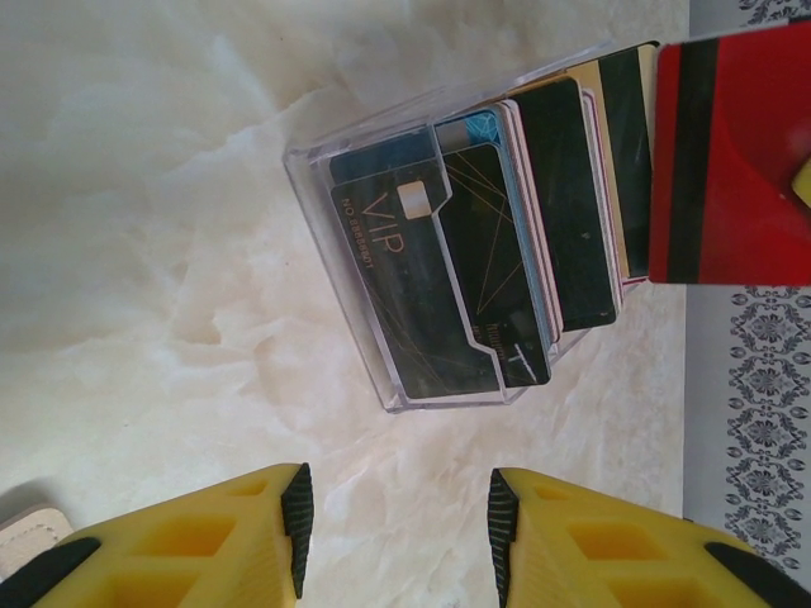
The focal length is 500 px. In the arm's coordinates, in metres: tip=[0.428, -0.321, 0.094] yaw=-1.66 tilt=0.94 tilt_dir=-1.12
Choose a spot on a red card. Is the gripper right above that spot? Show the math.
Red card: at (729, 152)
Where the gripper would land: (203, 421)
Gap right in the picture ≈ 0.131 m
Gap up in the picture ≈ 0.085 m
Picture right, in the arm's axes = (cos(yaw), sin(yaw)) = (cos(-1.66), sin(-1.66)) = (-0.089, -0.996)
Picture up, in the arm's axes = (-sin(yaw), cos(yaw)) = (0.996, -0.089)
Move = gap right × picture right + gap up × picture up = 0.131 × (-0.089, -0.996) + 0.085 × (0.996, -0.089) = (0.073, -0.138) m
Target = tip + move = (0.428, -0.321) + (0.073, -0.138) = (0.501, -0.459) m
Distance to move = √(0.073² + (-0.138)²) = 0.156 m
Lined up (within 0.02 m)? 0.156 ≥ 0.02, so no
